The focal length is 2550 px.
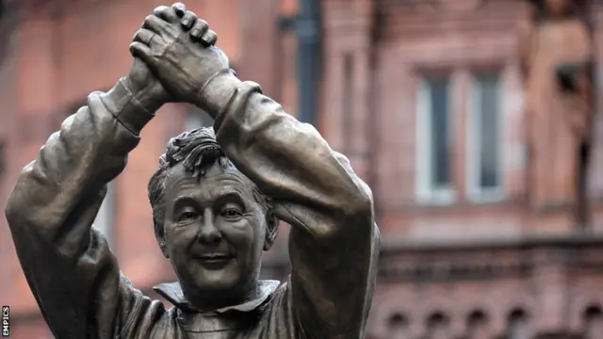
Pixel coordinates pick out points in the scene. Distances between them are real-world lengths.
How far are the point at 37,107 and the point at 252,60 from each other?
372 centimetres

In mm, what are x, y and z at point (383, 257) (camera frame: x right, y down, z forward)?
(983, 1050, 30438)

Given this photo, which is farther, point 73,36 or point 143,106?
point 73,36

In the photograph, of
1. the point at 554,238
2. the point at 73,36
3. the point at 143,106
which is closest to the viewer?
the point at 143,106

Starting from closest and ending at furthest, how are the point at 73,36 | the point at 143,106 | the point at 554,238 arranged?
the point at 143,106 → the point at 554,238 → the point at 73,36

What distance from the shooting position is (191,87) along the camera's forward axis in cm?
563

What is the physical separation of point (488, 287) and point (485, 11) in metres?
3.37

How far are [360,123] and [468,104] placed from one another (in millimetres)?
1599

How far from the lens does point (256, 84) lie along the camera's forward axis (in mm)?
5688

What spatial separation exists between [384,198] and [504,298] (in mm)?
2043

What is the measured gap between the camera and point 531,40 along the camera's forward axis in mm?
29734

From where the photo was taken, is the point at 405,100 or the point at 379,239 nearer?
the point at 379,239

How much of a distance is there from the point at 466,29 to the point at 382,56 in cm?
120

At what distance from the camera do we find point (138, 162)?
32531 mm

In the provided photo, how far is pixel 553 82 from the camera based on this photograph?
97.2 feet

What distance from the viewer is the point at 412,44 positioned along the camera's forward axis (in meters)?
31.1

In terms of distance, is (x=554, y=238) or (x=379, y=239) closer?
(x=379, y=239)

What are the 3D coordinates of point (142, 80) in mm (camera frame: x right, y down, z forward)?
(-352, -198, 5668)

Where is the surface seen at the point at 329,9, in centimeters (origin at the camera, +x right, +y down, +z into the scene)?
(34, -196, 3138)

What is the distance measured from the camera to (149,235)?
3288 centimetres

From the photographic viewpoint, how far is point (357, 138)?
30.9 m

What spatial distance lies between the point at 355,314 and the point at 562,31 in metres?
24.0

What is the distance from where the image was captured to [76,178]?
223 inches
